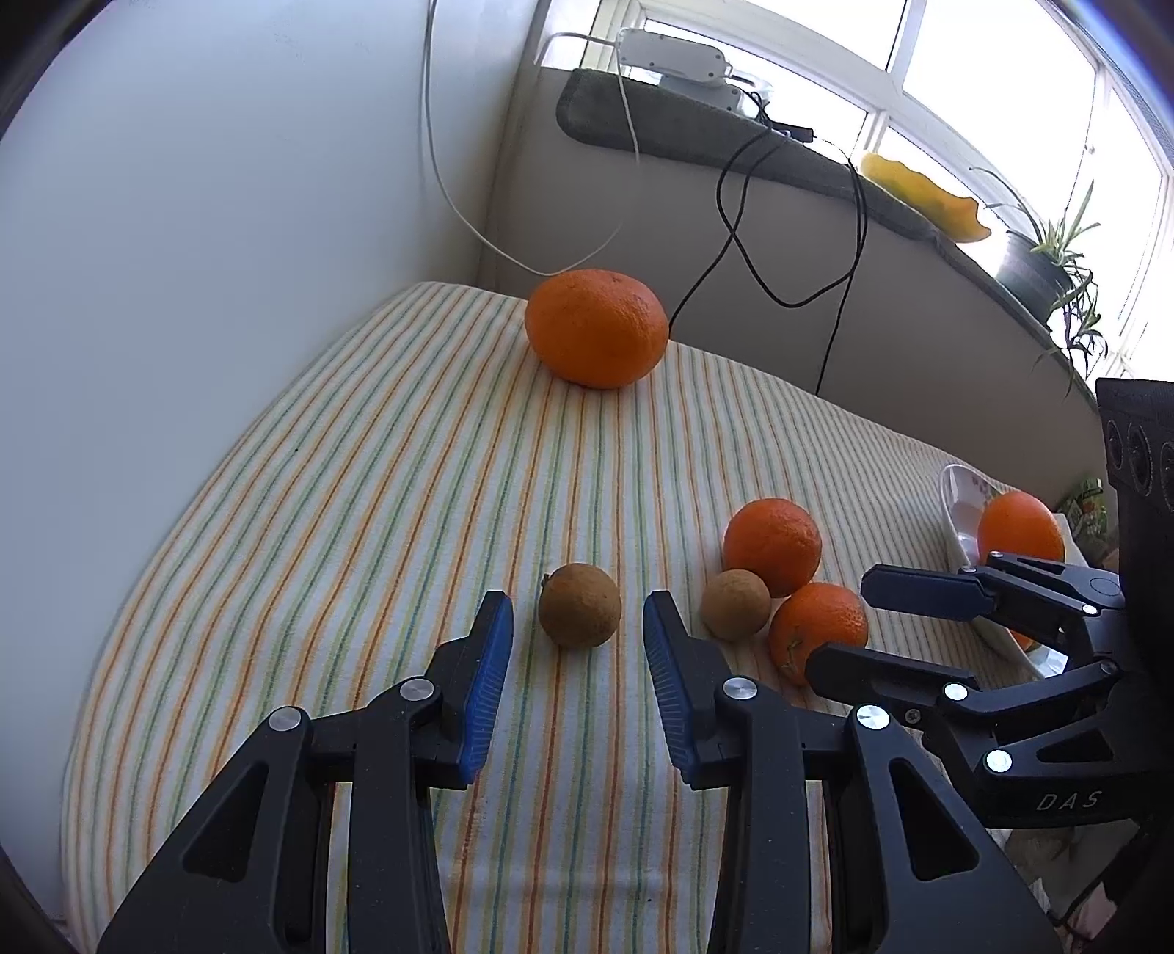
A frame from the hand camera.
**Next, the distance between the striped cloth at (367,477) and the small brown fruit at (581,606). No need to be exact. Use a full sentence.**
Measured point to point, the striped cloth and the small brown fruit are 9 cm apart.

**how wide is the small brown fruit, more than 1.2 cm?**
yes

**nearer the camera? the small brown fruit or the striped cloth
Use a full sentence.**
From the camera's viewpoint, the closer of the small brown fruit and the striped cloth is the small brown fruit.

